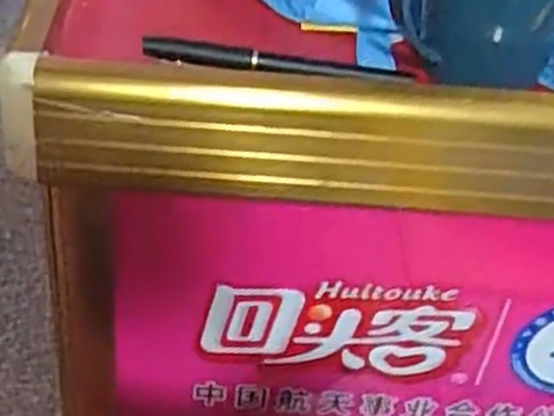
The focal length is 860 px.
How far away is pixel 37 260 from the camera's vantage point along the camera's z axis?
122.3cm

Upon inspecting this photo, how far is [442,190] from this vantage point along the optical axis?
445 millimetres

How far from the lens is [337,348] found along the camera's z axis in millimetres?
548

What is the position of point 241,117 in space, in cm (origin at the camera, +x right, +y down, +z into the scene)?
(-1.7, -4.4, 41.3)

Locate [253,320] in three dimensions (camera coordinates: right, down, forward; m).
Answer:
(-0.015, 0.069, 0.534)

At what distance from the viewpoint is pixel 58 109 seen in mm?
403

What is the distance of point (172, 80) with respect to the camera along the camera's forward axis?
0.410 m

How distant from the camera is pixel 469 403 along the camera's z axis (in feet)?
1.919

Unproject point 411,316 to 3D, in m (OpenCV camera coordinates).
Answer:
(0.081, 0.065, 0.532)

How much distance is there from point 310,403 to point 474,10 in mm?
280

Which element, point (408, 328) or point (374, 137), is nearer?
point (374, 137)

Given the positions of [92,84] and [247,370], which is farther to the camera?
[247,370]

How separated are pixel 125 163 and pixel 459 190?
0.561 feet

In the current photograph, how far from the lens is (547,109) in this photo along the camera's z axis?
16.71 inches

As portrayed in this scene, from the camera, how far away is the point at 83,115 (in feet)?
1.334

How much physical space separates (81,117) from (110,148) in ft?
0.073

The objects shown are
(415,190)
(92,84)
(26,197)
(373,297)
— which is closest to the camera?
(92,84)

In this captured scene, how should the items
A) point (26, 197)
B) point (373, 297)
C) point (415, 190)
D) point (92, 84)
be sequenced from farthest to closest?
point (26, 197)
point (373, 297)
point (415, 190)
point (92, 84)

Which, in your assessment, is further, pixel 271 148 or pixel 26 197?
pixel 26 197

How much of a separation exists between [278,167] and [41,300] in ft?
2.726

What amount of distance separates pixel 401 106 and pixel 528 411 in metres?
0.276

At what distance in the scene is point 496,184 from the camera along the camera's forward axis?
443 mm

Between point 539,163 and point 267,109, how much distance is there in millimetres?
140
